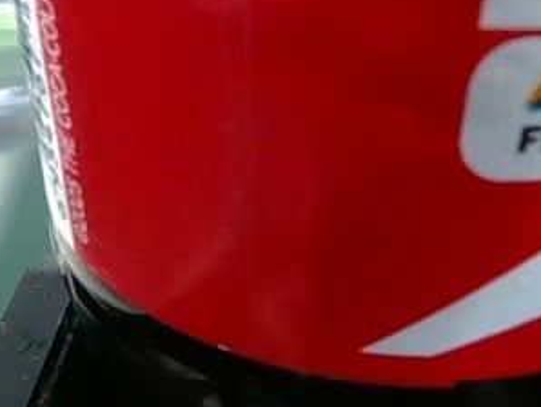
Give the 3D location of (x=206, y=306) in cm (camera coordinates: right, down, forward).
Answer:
(-0.5, 0.8, 5.5)

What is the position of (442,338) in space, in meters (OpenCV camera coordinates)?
(0.013, 0.010, 0.054)

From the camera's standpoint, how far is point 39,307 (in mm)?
71

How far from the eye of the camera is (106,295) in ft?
0.196

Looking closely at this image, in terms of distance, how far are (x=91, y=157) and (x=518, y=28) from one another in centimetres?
3.2

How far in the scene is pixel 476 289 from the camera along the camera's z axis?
5.2cm

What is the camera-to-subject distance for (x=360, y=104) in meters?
0.046

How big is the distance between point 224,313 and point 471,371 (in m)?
0.019

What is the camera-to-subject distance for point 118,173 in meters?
0.054

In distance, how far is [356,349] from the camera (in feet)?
0.178

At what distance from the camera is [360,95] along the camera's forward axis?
1.81 inches

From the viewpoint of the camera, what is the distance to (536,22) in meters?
0.043

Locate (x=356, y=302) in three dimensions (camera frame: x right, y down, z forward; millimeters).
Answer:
(6, 7, 53)

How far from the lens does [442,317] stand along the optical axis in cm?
5.3
